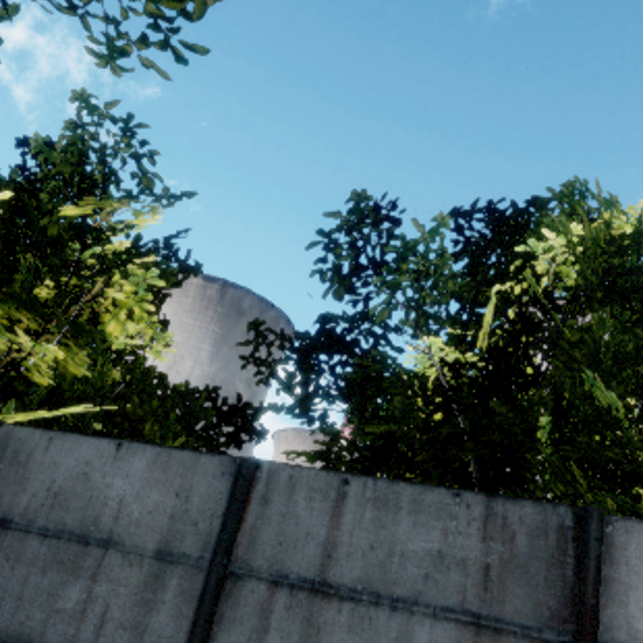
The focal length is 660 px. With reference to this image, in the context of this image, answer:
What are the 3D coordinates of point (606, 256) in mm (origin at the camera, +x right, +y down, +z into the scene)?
(5062, -1133, 11301)

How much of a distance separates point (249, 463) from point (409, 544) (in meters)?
1.58

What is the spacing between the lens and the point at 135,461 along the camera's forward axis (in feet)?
20.7

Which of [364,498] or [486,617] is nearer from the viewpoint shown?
[486,617]

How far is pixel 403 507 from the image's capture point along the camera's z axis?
5.35 meters

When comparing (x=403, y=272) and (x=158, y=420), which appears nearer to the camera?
(x=403, y=272)

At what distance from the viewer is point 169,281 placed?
12.6 meters

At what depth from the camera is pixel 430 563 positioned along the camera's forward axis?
16.7 feet

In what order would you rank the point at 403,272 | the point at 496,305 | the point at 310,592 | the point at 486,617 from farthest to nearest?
1. the point at 496,305
2. the point at 403,272
3. the point at 310,592
4. the point at 486,617

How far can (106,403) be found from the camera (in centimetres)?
1221

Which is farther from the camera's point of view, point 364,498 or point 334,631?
point 364,498

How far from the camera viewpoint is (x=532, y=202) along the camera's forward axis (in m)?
10.6

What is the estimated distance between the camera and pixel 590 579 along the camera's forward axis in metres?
4.65

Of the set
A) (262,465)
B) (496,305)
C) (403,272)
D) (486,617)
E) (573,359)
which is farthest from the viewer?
(496,305)

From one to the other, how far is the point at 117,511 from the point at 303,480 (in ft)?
5.77

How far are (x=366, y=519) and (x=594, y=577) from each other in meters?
1.78

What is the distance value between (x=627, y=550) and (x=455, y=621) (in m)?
1.40

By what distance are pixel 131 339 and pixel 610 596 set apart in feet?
38.3

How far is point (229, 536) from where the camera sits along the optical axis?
18.5 feet

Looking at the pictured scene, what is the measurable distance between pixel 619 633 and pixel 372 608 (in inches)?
70.9

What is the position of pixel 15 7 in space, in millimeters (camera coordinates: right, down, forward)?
(-1614, -1676, 3700)

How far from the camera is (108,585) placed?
5.83 m

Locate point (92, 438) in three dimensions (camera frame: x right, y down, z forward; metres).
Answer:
(-2.16, 1.13, 6.58)
